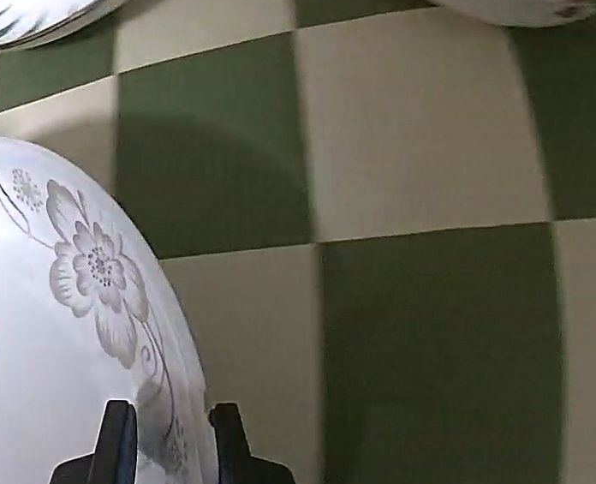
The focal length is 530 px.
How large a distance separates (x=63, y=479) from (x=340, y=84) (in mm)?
145

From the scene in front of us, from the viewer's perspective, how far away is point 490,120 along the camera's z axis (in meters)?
0.159

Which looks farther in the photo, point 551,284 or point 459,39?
point 459,39

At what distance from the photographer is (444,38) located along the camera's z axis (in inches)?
6.62

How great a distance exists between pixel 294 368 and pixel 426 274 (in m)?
0.048

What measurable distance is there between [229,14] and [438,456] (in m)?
0.169

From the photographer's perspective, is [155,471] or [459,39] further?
[459,39]

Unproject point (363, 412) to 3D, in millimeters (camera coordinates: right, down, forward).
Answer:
(21, 49, 149)

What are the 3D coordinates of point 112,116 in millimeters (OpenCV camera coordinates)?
(-70, -50, 194)

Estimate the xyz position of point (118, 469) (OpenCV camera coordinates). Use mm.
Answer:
(-28, 38, 78)

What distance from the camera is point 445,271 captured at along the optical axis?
0.153m

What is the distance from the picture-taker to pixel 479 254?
151mm

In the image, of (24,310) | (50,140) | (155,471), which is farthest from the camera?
(50,140)

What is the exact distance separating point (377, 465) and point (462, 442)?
2.6 cm

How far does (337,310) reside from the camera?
15.8 cm

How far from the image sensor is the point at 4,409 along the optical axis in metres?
0.126

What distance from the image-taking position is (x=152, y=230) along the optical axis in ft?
0.586

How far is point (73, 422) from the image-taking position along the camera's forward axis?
120 millimetres

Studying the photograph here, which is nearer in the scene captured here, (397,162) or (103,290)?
(103,290)

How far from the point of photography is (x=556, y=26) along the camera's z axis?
16.0 centimetres

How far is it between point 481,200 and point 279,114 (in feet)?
0.236

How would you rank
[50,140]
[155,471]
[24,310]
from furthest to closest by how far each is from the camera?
[50,140]
[24,310]
[155,471]

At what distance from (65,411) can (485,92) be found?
0.517 feet
